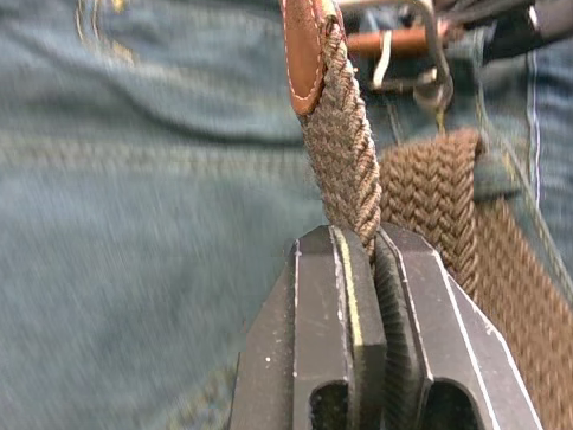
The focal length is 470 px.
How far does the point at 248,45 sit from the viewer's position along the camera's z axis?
21.8cm

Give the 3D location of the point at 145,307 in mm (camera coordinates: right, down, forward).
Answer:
(-43, 28, 143)

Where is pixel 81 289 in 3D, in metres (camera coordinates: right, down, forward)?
(-0.062, 0.023, 0.143)

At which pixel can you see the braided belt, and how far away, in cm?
[352,155], 8.7 cm

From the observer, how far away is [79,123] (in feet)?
0.59

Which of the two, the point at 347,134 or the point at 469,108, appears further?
the point at 469,108

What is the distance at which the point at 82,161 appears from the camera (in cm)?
17.3

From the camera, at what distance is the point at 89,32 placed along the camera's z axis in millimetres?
204

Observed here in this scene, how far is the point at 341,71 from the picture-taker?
0.09 m

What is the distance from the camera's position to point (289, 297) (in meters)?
0.07

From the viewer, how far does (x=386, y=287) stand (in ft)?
0.24

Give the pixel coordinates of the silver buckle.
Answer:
(410, 26)

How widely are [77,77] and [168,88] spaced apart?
0.110ft

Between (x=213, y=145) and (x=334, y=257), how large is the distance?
0.398 ft

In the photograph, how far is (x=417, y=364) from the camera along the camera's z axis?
0.193 feet

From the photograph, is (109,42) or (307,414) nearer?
(307,414)

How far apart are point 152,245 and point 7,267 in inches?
1.65

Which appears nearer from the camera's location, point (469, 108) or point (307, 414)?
point (307, 414)

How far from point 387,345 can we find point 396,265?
0.042 ft
